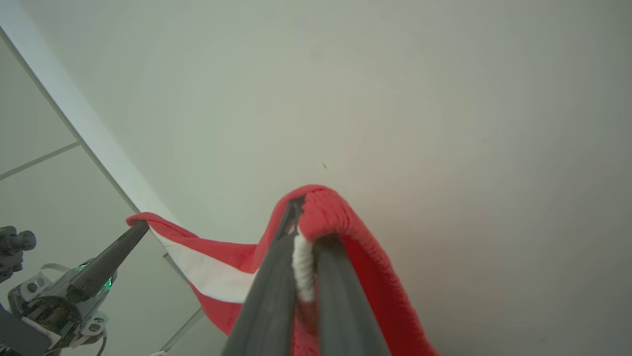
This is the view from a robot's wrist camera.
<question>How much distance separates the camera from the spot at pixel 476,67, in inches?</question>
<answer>6.6 in</answer>
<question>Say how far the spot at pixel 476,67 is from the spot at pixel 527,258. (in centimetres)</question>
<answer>17.1 cm</answer>
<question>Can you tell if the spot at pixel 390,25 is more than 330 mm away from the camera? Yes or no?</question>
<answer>No</answer>
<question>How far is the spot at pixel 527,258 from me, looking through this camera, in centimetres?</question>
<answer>21.3 cm</answer>
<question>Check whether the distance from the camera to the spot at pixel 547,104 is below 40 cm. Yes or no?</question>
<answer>Yes</answer>
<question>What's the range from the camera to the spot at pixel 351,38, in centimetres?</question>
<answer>21.5 cm</answer>
